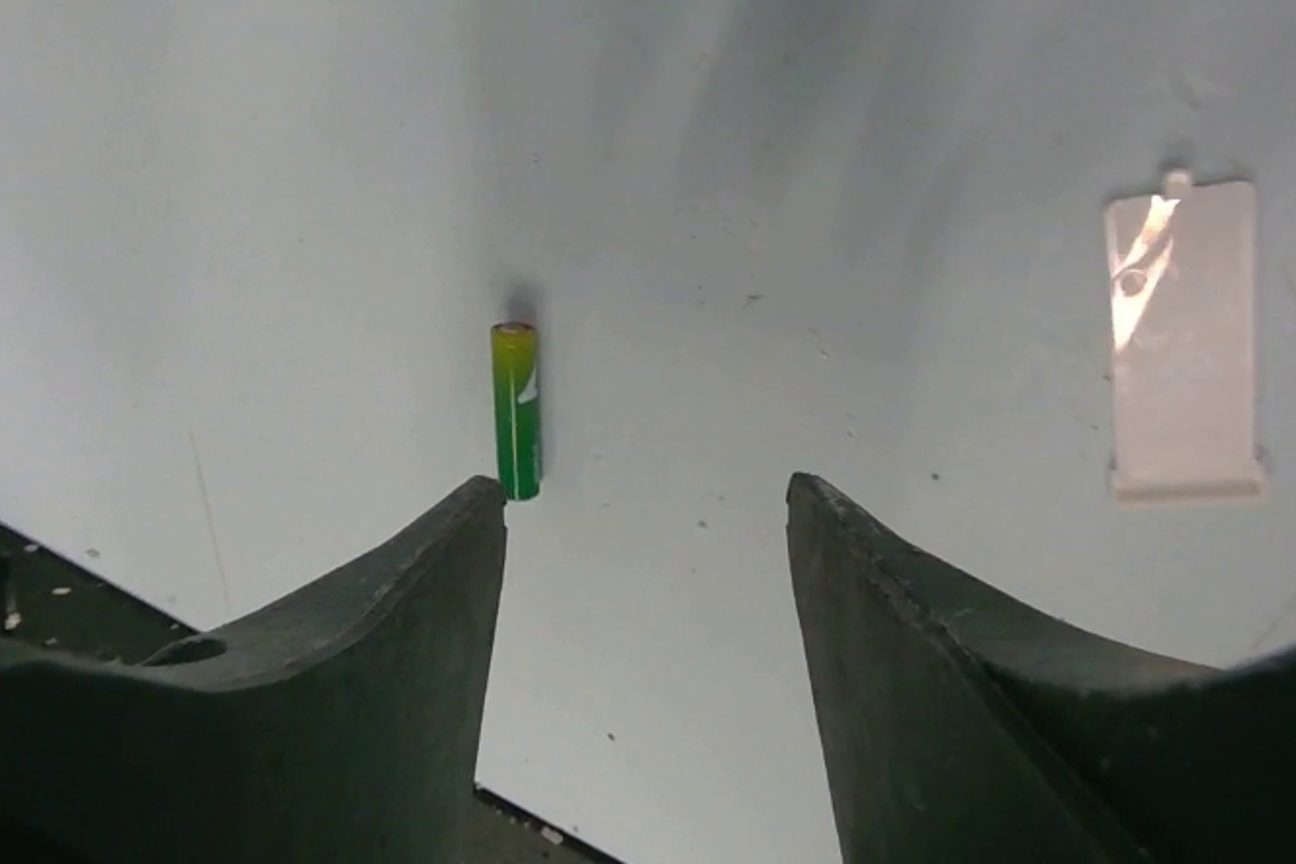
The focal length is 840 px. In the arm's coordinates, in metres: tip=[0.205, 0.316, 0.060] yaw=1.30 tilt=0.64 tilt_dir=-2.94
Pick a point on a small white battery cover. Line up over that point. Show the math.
Small white battery cover: at (1185, 341)
Going straight down, the gripper lands at: (713, 410)
Gap right in the image ≈ 0.091 m
Gap up in the image ≈ 0.024 m
Image right, in the arm's axes = (cos(yaw), sin(yaw)) = (cos(1.30), sin(1.30)) = (0.267, 0.964)
Image up, in the arm's axes = (-sin(yaw), cos(yaw)) = (-0.964, 0.267)
Move = gap right × image right + gap up × image up = 0.091 × (0.267, 0.964) + 0.024 × (-0.964, 0.267) = (0.001, 0.094) m
Target = tip + move = (0.205, 0.316) + (0.001, 0.094) = (0.206, 0.410) m
Distance to move = √(0.001² + 0.094²) = 0.094 m
Lined up before moving (within 0.02 m)? 0.094 ≥ 0.02, so no
